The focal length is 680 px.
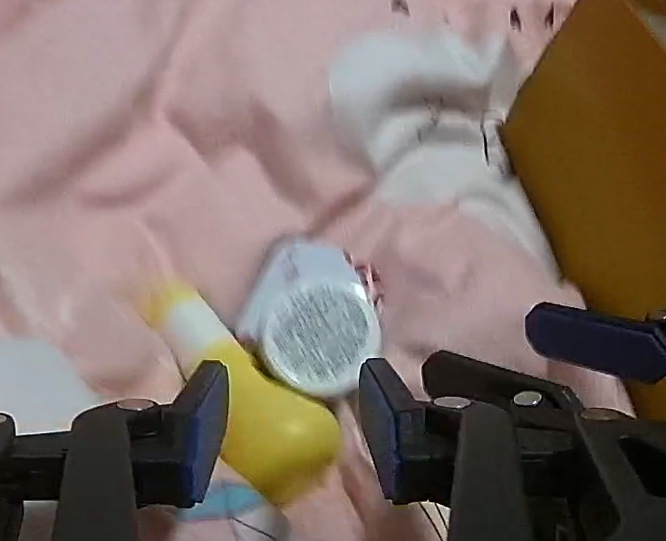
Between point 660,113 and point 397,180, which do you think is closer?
point 660,113

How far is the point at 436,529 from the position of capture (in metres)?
0.213

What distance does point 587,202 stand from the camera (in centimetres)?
31.8

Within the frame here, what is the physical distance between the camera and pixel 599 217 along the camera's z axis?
311 millimetres

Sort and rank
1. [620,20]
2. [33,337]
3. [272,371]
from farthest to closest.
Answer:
[620,20] → [272,371] → [33,337]

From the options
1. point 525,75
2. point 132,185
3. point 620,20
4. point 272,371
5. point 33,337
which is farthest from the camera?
point 525,75

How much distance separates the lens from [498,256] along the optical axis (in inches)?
11.35

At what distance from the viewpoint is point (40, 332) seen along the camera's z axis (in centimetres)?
20.5

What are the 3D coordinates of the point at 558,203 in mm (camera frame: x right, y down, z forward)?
(117, -33, 337)

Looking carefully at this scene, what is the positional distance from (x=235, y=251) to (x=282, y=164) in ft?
0.150

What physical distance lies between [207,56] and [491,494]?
264 mm

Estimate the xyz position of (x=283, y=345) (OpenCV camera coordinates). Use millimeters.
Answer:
(-17, 25, 228)

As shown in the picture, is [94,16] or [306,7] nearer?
[94,16]

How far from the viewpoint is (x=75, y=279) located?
0.750ft

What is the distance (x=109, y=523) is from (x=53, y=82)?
22.5 centimetres

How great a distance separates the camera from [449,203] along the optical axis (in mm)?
311

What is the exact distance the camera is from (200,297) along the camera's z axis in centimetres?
25.3

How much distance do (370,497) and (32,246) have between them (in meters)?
0.143

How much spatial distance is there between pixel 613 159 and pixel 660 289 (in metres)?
0.068

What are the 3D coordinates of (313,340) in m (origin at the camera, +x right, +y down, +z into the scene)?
(-0.007, 0.024, 0.230)

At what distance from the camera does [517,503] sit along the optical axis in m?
0.077

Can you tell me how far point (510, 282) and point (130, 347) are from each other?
154 millimetres

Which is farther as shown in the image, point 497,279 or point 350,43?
point 350,43
